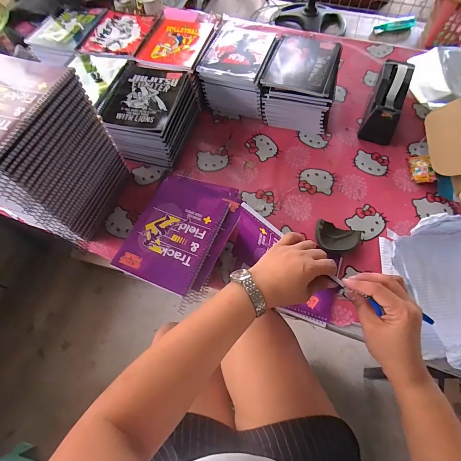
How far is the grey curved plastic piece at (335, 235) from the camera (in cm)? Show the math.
Opposite edges: (315, 226), (360, 240)
True size ≈ 9.7 cm
Apparent size = √((360 - 315)² + (240 - 226)²) = 47 px
Focal length ≈ 280 px
Distance from the camera = focal length · true size / apparent size = 280 · 9.7 / 47 = 57.8 cm
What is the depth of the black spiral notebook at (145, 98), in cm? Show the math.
Opposite edges: (103, 121), (187, 76)
True size ≈ 22.1 cm
Apparent size = √((187 - 103)² + (121 - 76)²) = 95 px
Distance from the camera = focal length · true size / apparent size = 280 · 22.1 / 95 = 65.1 cm
